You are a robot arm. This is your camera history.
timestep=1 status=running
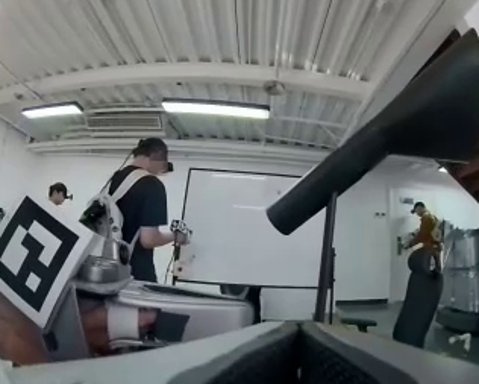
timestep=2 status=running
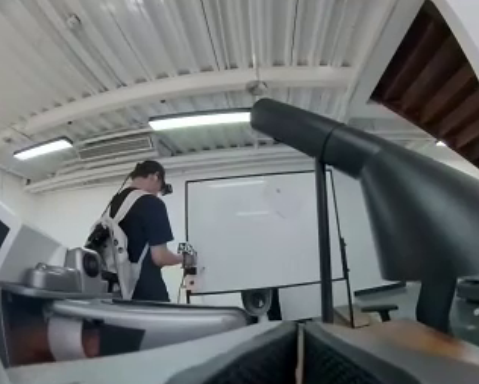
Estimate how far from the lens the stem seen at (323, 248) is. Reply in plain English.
The camera is 0.19 m from the stem seen at (323, 248).
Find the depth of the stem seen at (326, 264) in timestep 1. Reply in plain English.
About 0.22 m.
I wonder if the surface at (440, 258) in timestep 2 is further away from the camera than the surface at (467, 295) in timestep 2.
no
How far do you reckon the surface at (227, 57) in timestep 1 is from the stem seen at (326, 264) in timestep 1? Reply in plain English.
Just about 2.51 m.
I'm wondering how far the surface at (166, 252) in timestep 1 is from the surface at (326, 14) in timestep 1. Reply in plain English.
I get 3.31 m.
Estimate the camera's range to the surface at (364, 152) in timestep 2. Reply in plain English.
It's 0.17 m away.
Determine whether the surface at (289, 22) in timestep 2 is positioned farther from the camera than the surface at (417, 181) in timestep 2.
yes
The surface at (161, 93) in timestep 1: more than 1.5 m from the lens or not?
yes
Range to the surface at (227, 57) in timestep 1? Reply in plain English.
I'd say 2.25 m.
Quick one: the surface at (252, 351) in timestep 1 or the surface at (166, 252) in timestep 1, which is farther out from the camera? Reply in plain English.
The surface at (166, 252) in timestep 1 is further away.
